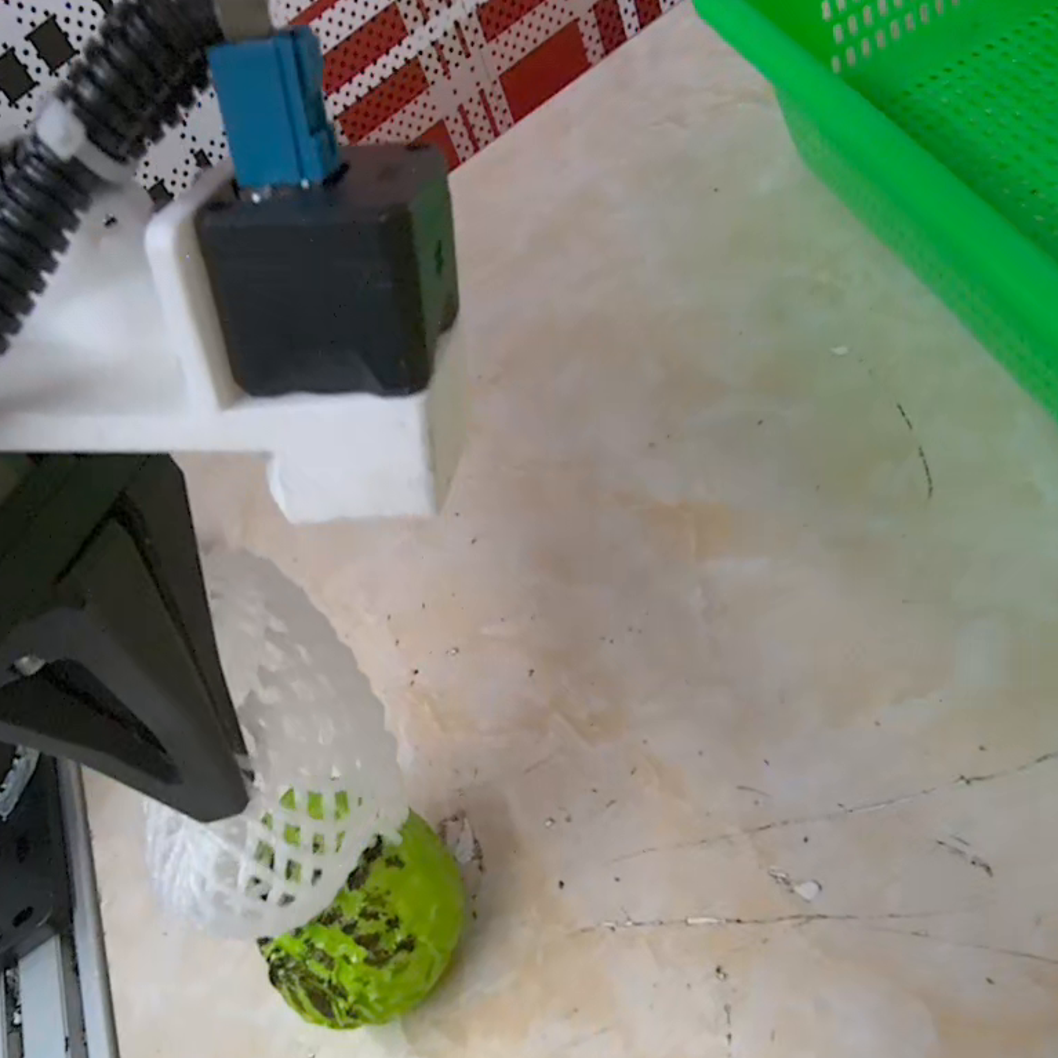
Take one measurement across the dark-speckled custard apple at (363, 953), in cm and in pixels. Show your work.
Real size: about 6.5 cm
Opposite edges: (295, 1012), (459, 872)
Apparent size = sqrt((459 - 295)^2 + (1012 - 872)^2) = 216 px
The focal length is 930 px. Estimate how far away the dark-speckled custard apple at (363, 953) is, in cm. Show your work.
Distance from the camera = focal length * real size / apparent size = 930 * 6.5 / 216 = 28.0 cm
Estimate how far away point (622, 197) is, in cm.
51.3
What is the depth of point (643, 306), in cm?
45.8
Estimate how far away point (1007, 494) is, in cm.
32.5
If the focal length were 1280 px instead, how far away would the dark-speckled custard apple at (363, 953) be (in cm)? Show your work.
Distance from the camera = focal length * real size / apparent size = 1280 * 6.5 / 216 = 38.5 cm
